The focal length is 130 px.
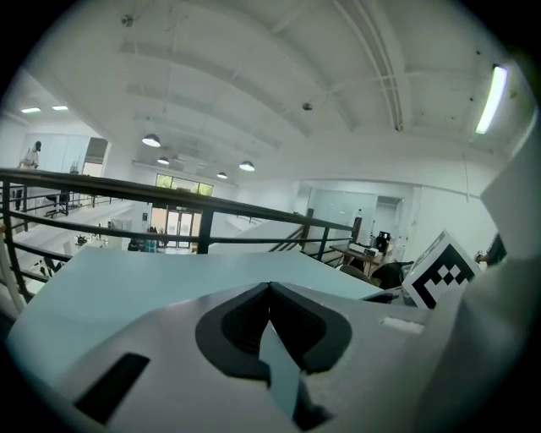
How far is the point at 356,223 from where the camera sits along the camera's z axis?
8.568 feet

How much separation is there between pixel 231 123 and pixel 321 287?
4917 mm

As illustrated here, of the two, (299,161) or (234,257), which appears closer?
(234,257)

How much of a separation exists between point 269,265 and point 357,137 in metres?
3.843

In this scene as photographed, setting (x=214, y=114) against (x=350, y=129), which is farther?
(x=214, y=114)

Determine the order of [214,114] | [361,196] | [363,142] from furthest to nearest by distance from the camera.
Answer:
[361,196] > [214,114] > [363,142]

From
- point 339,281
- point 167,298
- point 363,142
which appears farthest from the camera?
point 363,142

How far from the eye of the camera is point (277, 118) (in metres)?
3.327

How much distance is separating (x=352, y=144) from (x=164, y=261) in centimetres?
408.8

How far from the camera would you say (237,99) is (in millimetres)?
2714

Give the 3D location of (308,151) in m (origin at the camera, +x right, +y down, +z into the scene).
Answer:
(1.252, -2.158, 3.876)

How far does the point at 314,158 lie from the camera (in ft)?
12.114

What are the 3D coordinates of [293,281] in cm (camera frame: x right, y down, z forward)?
(10.2, 28.3, 51.9)

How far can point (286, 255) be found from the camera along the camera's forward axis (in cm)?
84.4

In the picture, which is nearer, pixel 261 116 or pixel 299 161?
pixel 261 116

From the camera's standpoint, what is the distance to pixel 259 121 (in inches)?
140.66

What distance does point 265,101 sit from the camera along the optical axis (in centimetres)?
267.3

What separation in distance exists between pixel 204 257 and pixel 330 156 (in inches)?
153.62

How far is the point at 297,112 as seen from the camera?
2.936m

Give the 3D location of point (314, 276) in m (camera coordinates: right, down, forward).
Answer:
(0.224, 0.304, 0.588)

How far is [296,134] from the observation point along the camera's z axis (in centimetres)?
391.0

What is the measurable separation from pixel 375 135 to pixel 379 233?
5.264 m

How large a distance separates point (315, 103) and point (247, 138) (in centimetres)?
294.9
